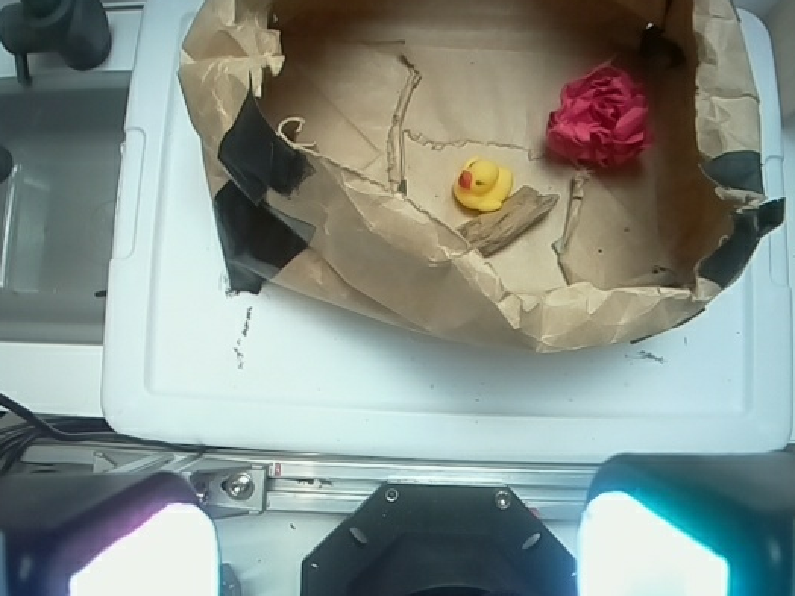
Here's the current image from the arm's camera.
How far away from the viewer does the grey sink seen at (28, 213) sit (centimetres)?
31.3 cm.
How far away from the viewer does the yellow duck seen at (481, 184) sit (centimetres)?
27.8 cm.
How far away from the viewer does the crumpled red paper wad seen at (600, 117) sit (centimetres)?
26.5 cm.
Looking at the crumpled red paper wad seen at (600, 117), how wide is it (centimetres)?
Best guess: 5.1 cm.
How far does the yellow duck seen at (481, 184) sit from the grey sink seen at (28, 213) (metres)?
Around 0.289 m, point to point.
